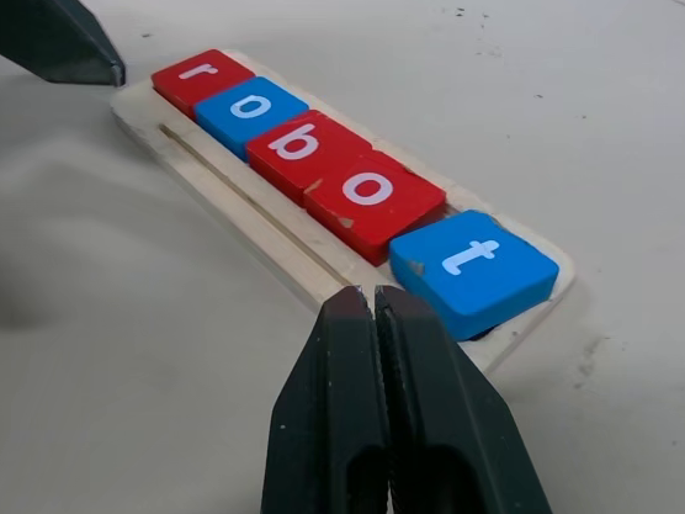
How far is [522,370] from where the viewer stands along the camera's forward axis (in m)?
0.115

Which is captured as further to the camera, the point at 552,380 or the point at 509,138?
the point at 509,138

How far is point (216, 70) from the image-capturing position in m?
0.188

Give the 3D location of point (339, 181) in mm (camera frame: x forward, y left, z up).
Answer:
(145, 1, 22)

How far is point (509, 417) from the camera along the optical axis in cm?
6.7

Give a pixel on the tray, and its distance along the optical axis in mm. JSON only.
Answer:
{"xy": [249, 222], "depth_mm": 145}

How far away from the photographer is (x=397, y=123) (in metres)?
0.178

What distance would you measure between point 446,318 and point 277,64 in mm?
142

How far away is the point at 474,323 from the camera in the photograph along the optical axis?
11.5 centimetres

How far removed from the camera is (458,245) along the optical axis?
0.126 m

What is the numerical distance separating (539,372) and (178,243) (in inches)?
4.10

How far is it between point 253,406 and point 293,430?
50 millimetres

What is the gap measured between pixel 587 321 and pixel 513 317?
19mm

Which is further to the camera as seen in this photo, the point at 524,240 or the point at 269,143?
the point at 269,143

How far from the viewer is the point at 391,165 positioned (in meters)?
0.149

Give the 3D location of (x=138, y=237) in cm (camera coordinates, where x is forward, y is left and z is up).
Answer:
(14.5, 6.2, 0.6)

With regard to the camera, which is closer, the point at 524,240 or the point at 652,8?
the point at 524,240

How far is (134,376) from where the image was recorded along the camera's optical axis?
115 millimetres
